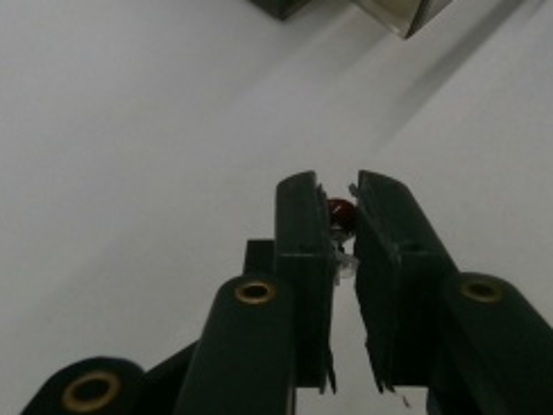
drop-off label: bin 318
**Question:** The small red bead near (x=343, y=214) is how far from the camera in millimetres?
**Answer:** 94 mm from the camera.

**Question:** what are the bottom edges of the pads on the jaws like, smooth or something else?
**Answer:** ragged and torn-looking

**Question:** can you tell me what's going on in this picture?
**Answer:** a dark gripper is pinching a tiny, shiny dark red bead-like thing above a plain pale surface, with the corners of a container or two poking in at the top.

**Question:** i need the depth for the point at (x=177, y=114)
I need it in millimetres.
**Answer:** Somewhere near 206 mm.

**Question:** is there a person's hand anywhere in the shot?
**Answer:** no, no hand in view

**Question:** Judging from the image, how far is the small red bead near (x=343, y=214) from the point at (x=361, y=339) in millimetres?
**Answer:** It's about 85 mm.

**Question:** Tell me how far into the scene the point at (x=254, y=191) sits, measured from the camera. I need it in millimetres.
**Answer:** Maybe 191 mm.

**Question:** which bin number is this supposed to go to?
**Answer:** bin 318

